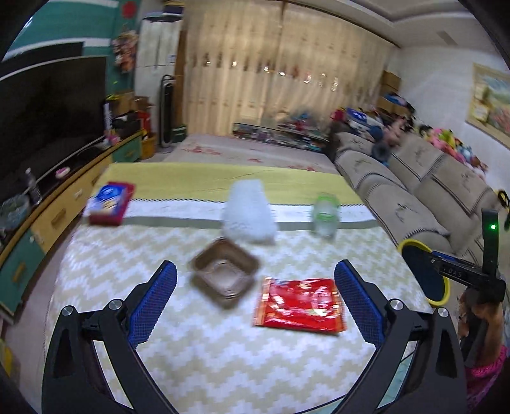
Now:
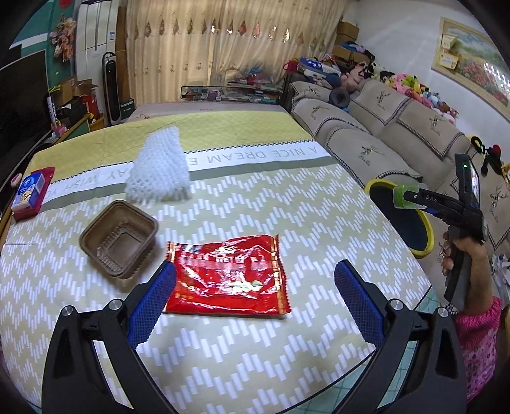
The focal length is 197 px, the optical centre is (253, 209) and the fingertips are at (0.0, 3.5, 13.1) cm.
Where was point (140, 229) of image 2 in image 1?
[238, 263]
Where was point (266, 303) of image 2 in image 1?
[328, 324]
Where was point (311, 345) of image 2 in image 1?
[353, 356]
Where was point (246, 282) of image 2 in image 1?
[316, 309]
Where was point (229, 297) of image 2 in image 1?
[304, 318]
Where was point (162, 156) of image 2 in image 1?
[251, 205]
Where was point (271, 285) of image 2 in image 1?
[332, 313]
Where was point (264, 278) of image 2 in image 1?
[328, 308]
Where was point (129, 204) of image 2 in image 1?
[232, 243]
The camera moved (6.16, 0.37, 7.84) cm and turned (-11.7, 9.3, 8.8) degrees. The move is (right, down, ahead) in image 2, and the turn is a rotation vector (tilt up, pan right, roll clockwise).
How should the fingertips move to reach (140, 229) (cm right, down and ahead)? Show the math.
Match in image 1: (238, 263)
Lens distortion: too large to triangulate
Depth by eye ~ 17.4 cm
Right of the camera ~ -11.4 cm
Down from the camera ~ 2.0 cm
Offset = (right, down, depth) - fingertips = (-11.4, 2.0, 17.4) - (0.0, 3.5, 13.1) = (-11.4, -1.5, 4.3) cm
Between the fingers? no
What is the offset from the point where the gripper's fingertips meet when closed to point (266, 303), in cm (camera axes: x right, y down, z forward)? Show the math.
Match in image 1: (328, 324)
Lens distortion: too large to triangulate
Depth by eye ~ 14.6 cm
Right of the camera ~ 1.1 cm
Down from the camera ~ 7.5 cm
Offset = (right, down, depth) - fingertips = (1.1, 7.5, 14.6) - (0.0, 3.5, 13.1) = (1.1, 4.0, 1.5) cm
Between the fingers? no
